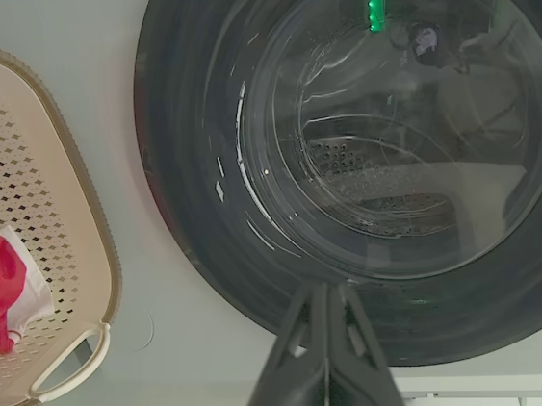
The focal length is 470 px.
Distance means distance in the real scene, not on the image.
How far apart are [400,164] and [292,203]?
0.12 metres

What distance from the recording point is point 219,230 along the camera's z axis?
1.551 feet

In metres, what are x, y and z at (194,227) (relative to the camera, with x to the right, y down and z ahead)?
(-0.072, 0.025, 0.473)

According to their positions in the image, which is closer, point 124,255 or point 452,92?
point 452,92

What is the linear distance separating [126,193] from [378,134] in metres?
0.27

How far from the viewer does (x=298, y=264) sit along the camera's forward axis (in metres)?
0.50

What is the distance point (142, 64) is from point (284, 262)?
225 millimetres

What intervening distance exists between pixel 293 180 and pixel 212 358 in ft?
0.79

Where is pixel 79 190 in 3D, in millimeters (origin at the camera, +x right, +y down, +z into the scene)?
(-188, -11, 498)

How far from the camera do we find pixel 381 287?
1.579 feet

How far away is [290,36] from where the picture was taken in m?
0.45

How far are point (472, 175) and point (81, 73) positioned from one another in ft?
1.28

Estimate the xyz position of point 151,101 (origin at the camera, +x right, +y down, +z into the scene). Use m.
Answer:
(-0.104, -0.089, 0.448)

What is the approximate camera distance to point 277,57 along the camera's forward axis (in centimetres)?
46.4

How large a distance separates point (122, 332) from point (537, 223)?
18.95 inches

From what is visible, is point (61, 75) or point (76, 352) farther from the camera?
point (76, 352)

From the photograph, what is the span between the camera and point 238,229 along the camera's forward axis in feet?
1.56

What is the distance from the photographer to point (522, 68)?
0.40 m

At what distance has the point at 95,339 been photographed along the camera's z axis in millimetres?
584

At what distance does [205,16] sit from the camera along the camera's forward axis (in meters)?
0.43
